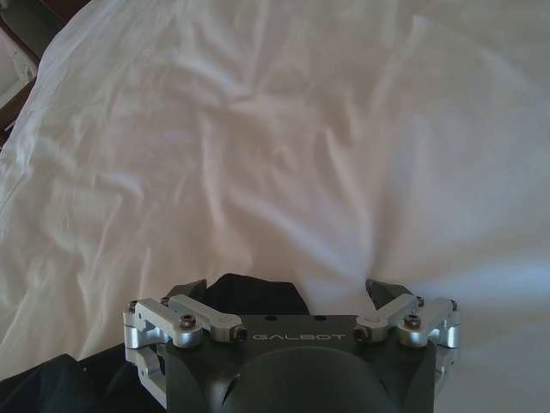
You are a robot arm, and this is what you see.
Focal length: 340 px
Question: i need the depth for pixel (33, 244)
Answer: ~45.7 cm

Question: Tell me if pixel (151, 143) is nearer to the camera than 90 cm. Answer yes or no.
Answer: Yes

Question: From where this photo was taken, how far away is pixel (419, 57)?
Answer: ~25.0 cm

